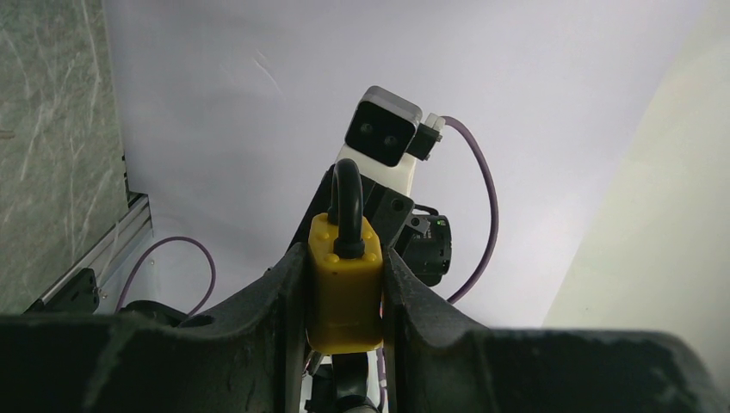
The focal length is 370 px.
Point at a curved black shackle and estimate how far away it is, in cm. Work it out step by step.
Position in the image: (345, 206)
Edges: (344, 158), (346, 258)
Apparent span = √((346 − 344)² + (258 − 158)²) = 100 px
True span ≈ 3.6 cm
Distance = focal length × true span / apparent span = 370 × 3.6 / 100 = 13.3 cm
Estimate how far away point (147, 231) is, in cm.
67.9
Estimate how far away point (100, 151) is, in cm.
50.7
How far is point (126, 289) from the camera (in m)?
0.620
